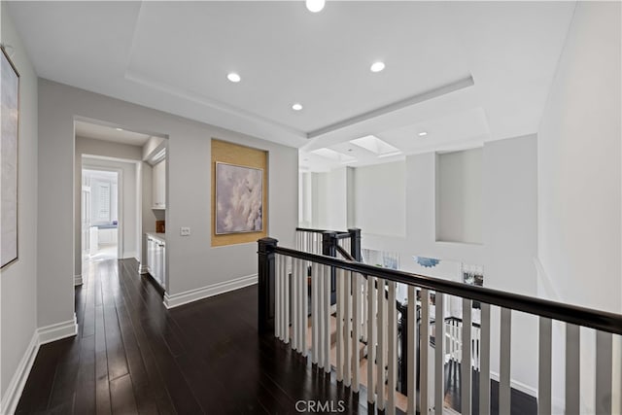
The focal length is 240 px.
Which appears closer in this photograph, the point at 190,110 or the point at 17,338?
the point at 17,338

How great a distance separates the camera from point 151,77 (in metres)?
2.61

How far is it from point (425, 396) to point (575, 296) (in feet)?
4.70

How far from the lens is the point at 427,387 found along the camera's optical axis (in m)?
1.45

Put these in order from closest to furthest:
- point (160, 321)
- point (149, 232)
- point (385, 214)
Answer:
point (160, 321), point (149, 232), point (385, 214)

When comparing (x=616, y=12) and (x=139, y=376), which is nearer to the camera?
(x=616, y=12)

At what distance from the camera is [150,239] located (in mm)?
4625

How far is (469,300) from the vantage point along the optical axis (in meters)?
1.23

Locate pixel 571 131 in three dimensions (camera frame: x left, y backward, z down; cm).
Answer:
(-197, -180, -57)

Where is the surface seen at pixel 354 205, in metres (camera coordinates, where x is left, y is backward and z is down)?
(-1.61, -8.90, -0.07)

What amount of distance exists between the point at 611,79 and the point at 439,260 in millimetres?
6261

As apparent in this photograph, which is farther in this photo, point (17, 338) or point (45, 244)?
point (45, 244)

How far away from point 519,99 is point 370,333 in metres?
3.22

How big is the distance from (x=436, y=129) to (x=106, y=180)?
1150cm

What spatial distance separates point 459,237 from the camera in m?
6.11

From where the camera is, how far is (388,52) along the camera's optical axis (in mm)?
2254

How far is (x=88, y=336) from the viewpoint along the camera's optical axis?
2508mm

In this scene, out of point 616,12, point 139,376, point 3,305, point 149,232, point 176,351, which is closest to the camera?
point 616,12

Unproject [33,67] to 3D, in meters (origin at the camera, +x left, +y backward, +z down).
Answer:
(2.53, -2.17, -1.27)

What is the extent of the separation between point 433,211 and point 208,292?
18.5 feet

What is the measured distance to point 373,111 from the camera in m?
3.55

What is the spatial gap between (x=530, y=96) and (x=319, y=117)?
104 inches

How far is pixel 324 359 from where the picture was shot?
6.44 feet
